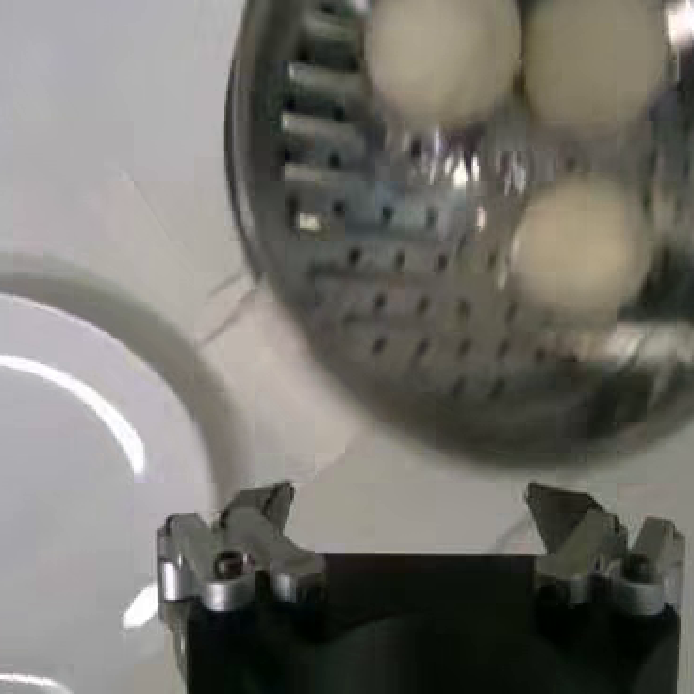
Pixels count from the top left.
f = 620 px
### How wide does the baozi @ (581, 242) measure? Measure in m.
0.071

